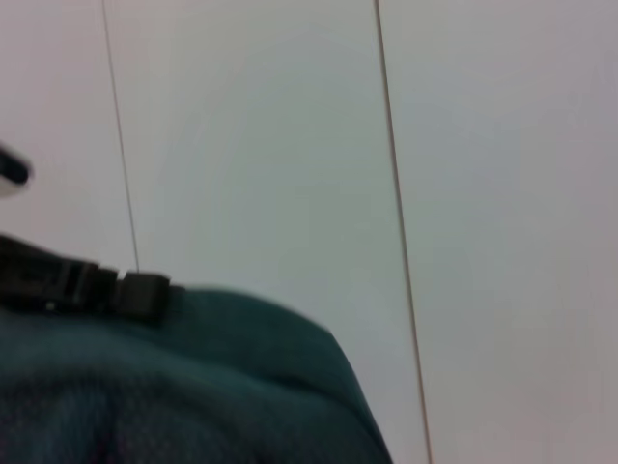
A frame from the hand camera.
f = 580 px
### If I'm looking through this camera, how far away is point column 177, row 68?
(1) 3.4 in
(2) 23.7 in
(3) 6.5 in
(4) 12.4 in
2

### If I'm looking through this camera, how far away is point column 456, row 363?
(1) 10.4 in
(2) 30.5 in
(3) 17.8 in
3

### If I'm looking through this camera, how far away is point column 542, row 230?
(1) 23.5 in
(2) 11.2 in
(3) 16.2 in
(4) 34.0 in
3

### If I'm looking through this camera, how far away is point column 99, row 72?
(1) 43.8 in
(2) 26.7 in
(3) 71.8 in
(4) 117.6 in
2

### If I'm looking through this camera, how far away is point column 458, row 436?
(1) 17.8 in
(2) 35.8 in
1

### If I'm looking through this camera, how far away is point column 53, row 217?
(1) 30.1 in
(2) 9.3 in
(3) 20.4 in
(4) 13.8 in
1

